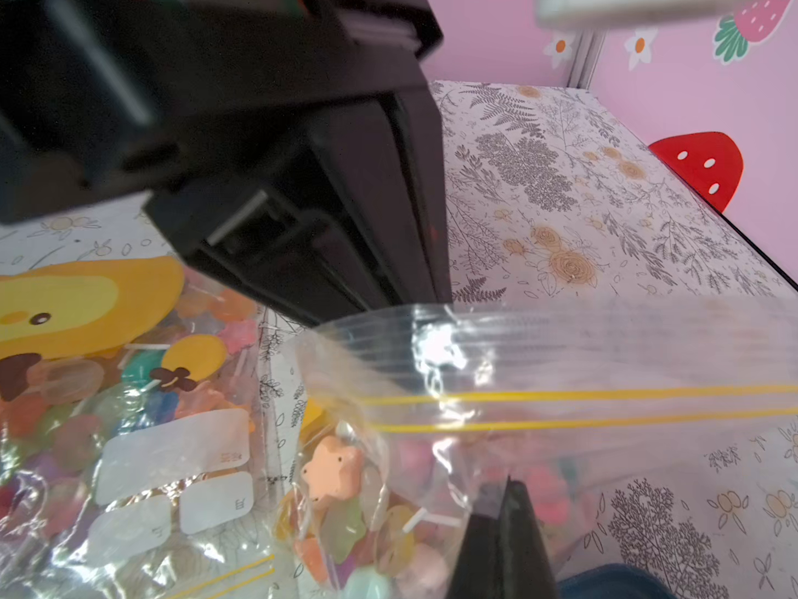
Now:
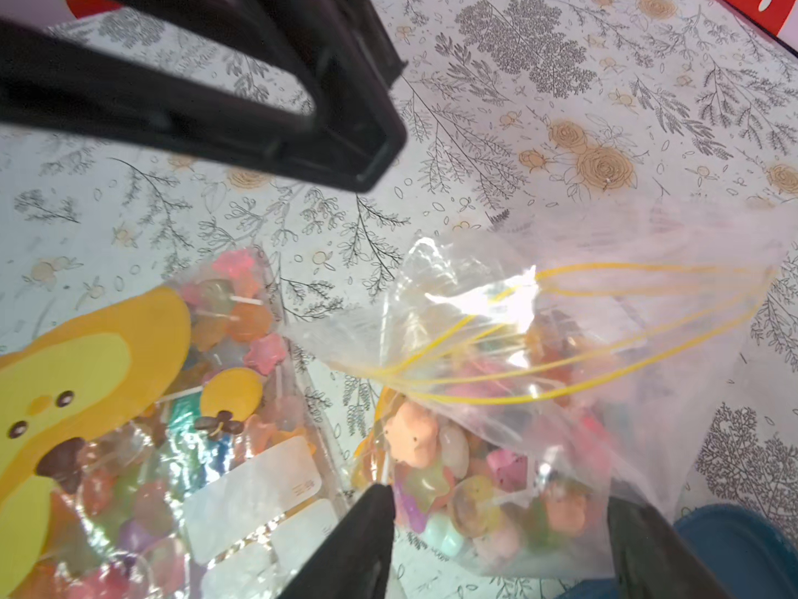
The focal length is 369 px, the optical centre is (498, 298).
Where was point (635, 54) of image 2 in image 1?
[610, 196]
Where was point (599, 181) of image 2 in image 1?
[565, 275]
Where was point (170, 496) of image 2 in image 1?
[98, 433]
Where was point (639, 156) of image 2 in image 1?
[601, 266]
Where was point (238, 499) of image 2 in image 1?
[163, 450]
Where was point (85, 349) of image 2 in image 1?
[78, 285]
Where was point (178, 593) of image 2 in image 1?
[63, 531]
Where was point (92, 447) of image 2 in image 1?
[44, 368]
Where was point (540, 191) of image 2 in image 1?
[515, 270]
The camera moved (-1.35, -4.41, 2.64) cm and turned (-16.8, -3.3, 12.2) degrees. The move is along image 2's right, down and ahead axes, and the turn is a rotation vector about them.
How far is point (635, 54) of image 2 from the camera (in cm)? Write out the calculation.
Same point in image 1: (610, 196)
Lens distortion: small, but non-square pixels can throw off triangulation
Estimated depth: about 34.7 cm
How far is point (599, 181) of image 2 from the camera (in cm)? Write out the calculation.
Same point in image 1: (565, 275)
Lens distortion: small, but non-square pixels can throw off triangulation
Estimated depth: about 28.1 cm
